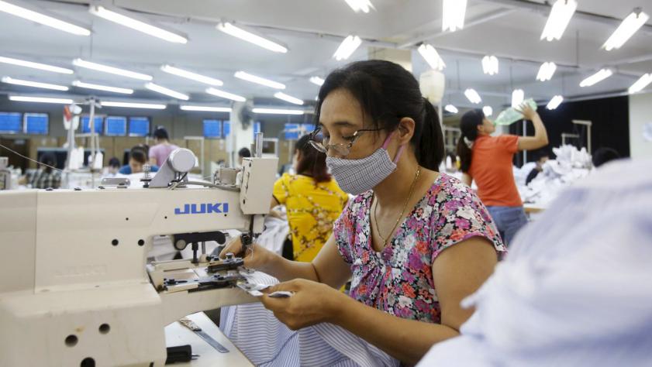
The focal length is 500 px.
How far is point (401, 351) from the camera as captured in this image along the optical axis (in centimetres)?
105

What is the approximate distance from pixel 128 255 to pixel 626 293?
1.11 m

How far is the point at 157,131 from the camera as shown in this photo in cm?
595

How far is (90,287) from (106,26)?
22.7ft

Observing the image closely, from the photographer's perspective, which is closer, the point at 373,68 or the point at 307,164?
the point at 373,68

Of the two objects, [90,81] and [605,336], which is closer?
[605,336]

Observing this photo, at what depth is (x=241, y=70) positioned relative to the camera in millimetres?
9969

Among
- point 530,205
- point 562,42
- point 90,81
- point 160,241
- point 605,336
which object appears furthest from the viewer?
point 90,81

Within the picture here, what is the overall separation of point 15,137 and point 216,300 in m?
13.6

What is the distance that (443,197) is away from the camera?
1.19 metres

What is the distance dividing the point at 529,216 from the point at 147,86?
22.2 ft

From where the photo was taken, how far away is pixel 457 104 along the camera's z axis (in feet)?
44.5

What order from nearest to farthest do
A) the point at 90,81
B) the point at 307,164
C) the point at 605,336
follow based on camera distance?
the point at 605,336 → the point at 307,164 → the point at 90,81

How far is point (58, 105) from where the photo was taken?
13453 mm

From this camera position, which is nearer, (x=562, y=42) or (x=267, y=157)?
(x=267, y=157)

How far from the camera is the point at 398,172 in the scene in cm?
132

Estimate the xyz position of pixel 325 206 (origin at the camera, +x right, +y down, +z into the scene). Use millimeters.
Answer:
(-5, 143, 3146)

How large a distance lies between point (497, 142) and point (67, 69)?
5859 millimetres

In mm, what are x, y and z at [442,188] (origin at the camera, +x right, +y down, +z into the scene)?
(281, 12, 1214)

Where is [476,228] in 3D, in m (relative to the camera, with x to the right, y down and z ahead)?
(0.32, 0.10, 1.08)

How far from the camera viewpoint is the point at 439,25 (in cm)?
604

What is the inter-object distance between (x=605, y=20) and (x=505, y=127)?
811cm

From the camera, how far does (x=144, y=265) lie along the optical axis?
124cm
